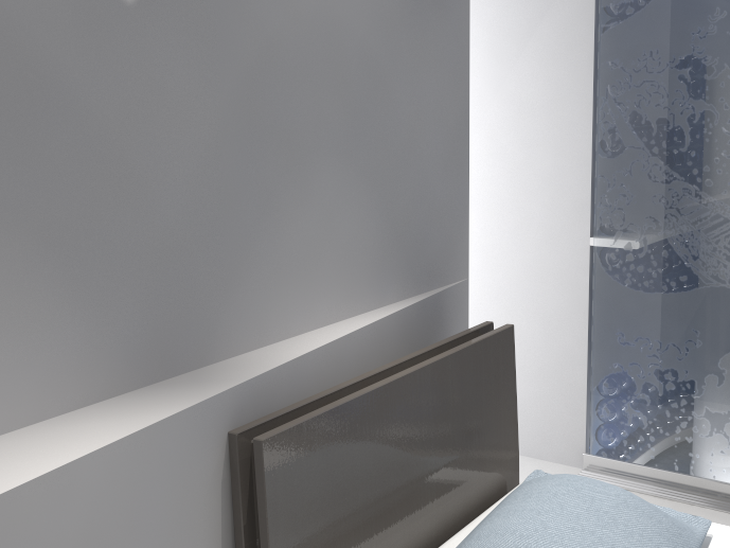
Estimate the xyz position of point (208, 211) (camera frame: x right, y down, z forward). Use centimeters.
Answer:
(-30, -12, 180)

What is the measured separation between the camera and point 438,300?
2.54 m

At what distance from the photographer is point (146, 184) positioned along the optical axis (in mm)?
1660

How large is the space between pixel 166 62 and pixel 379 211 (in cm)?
78

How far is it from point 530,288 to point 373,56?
66.5 inches

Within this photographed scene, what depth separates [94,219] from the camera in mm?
1571

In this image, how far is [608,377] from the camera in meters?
3.54

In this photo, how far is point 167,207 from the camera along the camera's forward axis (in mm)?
1710

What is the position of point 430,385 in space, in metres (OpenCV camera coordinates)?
(0.15, 0.25, 2.14)

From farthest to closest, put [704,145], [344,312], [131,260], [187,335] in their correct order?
[704,145]
[344,312]
[187,335]
[131,260]

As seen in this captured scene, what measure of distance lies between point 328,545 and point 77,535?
59 centimetres

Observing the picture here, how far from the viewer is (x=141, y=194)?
1.65 metres

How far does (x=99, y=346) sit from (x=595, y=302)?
7.61ft

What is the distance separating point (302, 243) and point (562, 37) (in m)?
1.82

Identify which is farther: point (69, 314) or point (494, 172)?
point (494, 172)

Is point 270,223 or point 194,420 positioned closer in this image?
point 194,420

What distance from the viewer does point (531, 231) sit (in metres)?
3.64

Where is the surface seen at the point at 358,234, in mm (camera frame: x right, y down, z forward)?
(-15, -94, 2238)

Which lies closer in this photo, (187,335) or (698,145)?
(187,335)

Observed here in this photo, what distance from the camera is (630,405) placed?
3510 millimetres

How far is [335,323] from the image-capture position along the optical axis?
218cm

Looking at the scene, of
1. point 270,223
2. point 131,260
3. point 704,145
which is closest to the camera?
point 131,260

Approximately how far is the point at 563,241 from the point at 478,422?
1410 mm
